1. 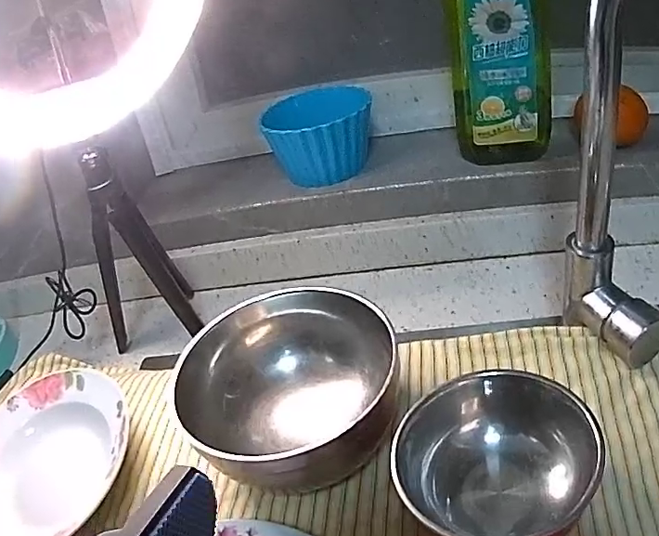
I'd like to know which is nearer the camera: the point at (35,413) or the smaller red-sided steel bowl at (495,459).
Should be the smaller red-sided steel bowl at (495,459).
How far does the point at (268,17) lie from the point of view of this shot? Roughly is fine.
Somewhere near 0.57 m.
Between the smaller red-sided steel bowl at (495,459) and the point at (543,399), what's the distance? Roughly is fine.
Roughly 0.05 m in a straight line.
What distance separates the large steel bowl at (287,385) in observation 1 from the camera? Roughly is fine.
Depth: 0.38 m.
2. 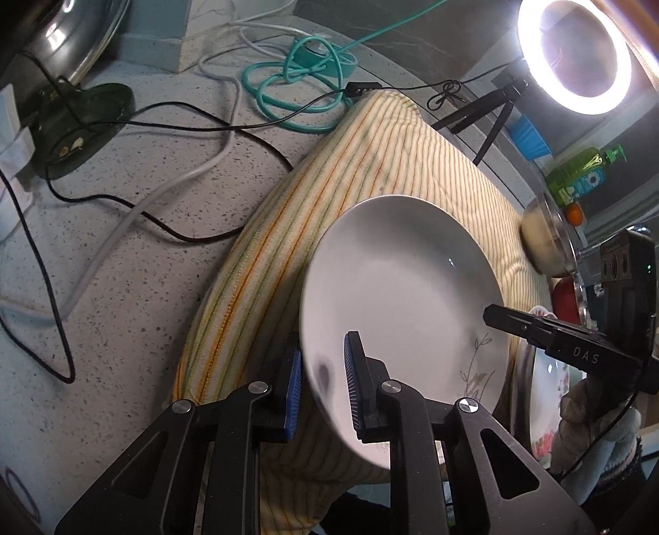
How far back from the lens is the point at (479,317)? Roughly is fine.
Around 0.18 m.
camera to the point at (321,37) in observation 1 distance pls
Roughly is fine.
Looks like 0.58 m.
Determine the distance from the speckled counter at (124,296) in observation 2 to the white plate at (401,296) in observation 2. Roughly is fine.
About 0.19 m apart.
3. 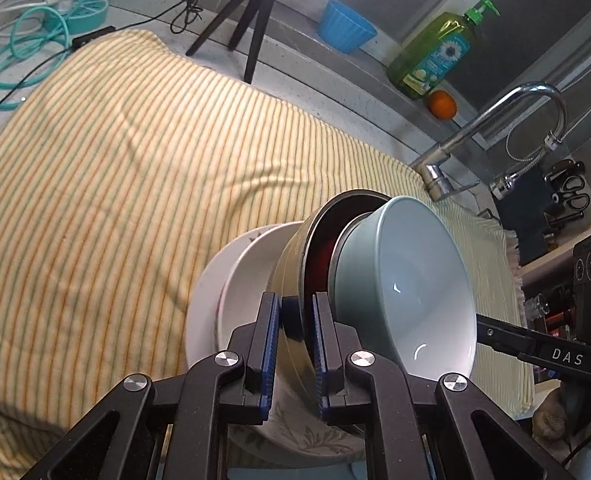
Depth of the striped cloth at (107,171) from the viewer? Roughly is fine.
Close to 0.22 m.
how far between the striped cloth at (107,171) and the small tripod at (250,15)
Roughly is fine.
I'd say 0.33 m.
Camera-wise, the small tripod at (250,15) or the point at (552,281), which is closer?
That's the small tripod at (250,15).
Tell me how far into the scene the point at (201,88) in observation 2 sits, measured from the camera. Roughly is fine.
I'd estimate 0.20 m.
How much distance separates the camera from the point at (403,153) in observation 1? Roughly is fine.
0.57 m.
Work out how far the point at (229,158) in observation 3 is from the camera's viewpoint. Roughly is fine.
Maybe 0.29 m.
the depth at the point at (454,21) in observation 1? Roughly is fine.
It's roughly 0.45 m from the lens.
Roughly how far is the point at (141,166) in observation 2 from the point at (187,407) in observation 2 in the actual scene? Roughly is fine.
The distance is about 0.19 m.
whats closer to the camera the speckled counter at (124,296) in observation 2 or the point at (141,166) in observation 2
I'd say the speckled counter at (124,296) in observation 2.
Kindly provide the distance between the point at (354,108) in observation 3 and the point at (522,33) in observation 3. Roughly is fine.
The distance is about 0.51 m.
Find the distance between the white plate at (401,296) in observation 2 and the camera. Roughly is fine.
0.17 m from the camera.
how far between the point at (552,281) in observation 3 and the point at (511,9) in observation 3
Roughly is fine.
0.66 m or so.
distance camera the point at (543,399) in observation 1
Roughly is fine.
It's 0.30 m away.
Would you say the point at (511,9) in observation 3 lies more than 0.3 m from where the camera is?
Yes.
